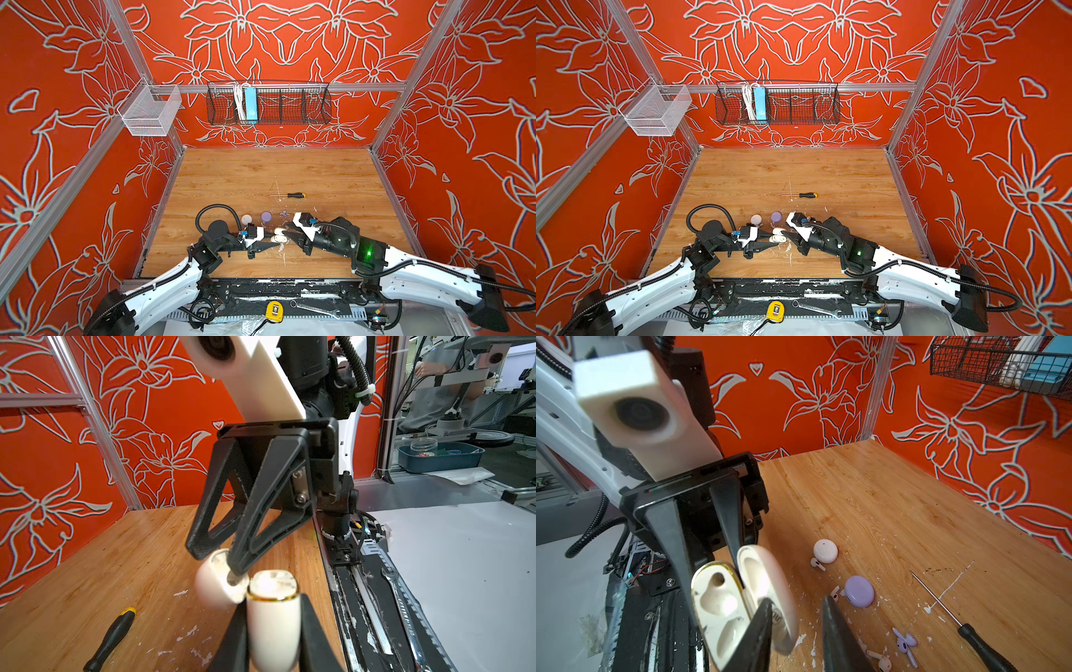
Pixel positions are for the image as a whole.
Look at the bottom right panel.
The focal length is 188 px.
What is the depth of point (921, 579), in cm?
35.7
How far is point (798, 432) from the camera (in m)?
0.735
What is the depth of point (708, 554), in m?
0.158
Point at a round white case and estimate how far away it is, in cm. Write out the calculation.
Position in the image: (825, 550)
Opposite edges: (813, 551), (838, 551)
Apparent size = 838 − 813 = 25 px
Physical size ≈ 4.9 cm
Depth = focal length × physical size / apparent size = 188 × 4.9 / 25 = 36.8 cm
